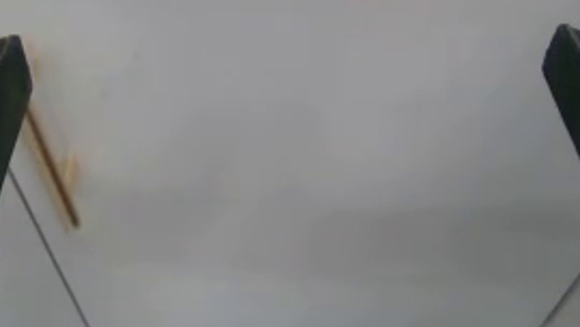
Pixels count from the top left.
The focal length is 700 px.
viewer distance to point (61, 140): 39.4 cm.
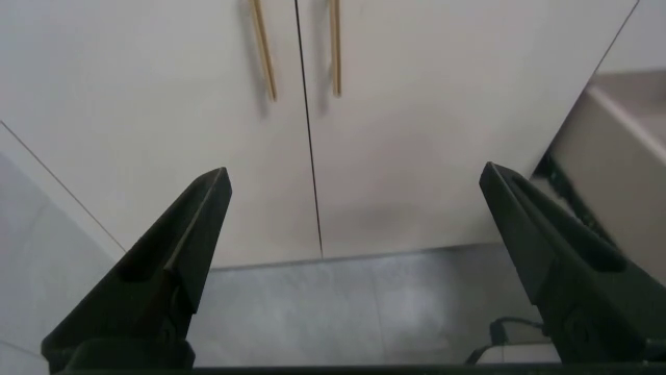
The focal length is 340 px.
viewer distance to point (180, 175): 54.4 cm.
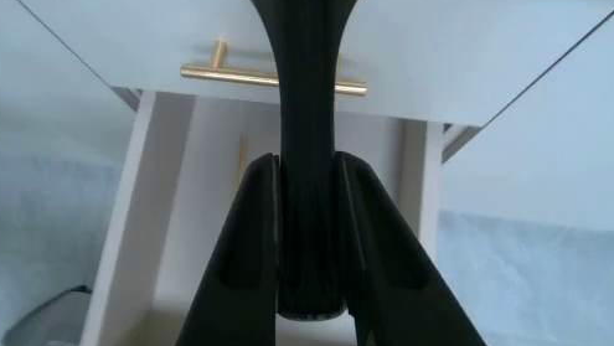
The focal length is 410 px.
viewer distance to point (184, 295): 55.7 cm.
